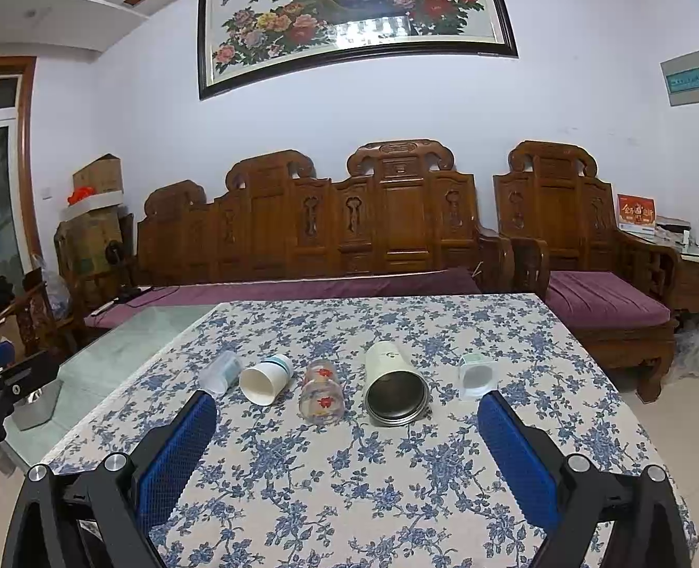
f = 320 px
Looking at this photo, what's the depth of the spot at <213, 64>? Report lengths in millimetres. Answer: About 1506 mm
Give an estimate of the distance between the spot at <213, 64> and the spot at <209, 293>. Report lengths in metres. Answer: About 1.413 m
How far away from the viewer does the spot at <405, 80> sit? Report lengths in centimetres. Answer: About 138.1 cm
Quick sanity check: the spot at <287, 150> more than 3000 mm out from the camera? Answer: No
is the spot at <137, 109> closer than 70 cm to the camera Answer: No
